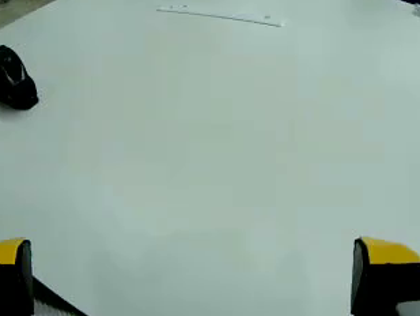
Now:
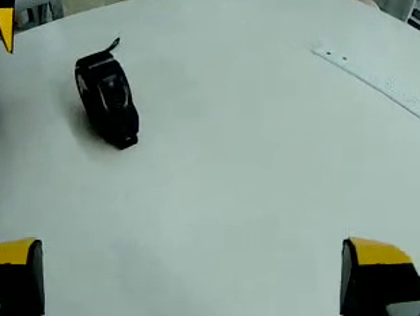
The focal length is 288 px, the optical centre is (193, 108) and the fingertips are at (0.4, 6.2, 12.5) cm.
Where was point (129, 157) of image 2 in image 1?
[37, 113]
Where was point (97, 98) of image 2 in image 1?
[3, 78]
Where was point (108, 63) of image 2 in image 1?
[3, 50]
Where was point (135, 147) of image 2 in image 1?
[39, 105]
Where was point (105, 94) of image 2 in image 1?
[9, 71]
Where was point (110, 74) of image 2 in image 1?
[8, 55]
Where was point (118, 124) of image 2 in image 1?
[23, 91]
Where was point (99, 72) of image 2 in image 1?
[0, 57]
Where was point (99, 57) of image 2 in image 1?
out of view
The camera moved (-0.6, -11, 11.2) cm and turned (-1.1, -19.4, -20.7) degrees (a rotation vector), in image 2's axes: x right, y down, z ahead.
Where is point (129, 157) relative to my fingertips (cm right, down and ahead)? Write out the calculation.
Match in image 1: (37, 113)
Lens distortion: too large to triangulate
Depth: about 30.6 cm
Right of the camera = (x - centre x) * depth / focal length = (129 - 193) * 30.6 / 288 = -6.8 cm
Down from the camera = (y - centre y) * depth / focal length = (157 - 108) * 30.6 / 288 = 5.2 cm
From the fingertips = (right, down, depth) - fingertips = (-6.8, 5.2, 30.6) - (0.4, 6.2, 12.5) = (-7.2, -1.0, 18.1) cm
Between the fingers? no
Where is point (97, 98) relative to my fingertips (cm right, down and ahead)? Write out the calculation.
Match in image 1: (3, 78)
Lens distortion: too large to triangulate
Depth: about 29.2 cm
Right of the camera: about -10.1 cm
Down from the camera: about -1.0 cm
From the fingertips = (right, down, depth) - fingertips = (-10.1, -1.0, 29.2) - (0.4, 6.2, 12.5) = (-10.5, -7.2, 16.7) cm
Between the fingers? no
